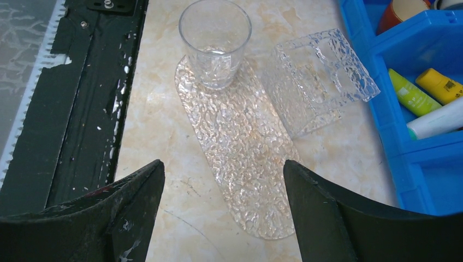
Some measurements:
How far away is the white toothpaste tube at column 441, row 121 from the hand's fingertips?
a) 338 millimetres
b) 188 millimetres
a
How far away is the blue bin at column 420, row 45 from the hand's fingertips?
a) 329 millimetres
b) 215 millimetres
a
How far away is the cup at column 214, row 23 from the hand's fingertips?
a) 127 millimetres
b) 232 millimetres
b
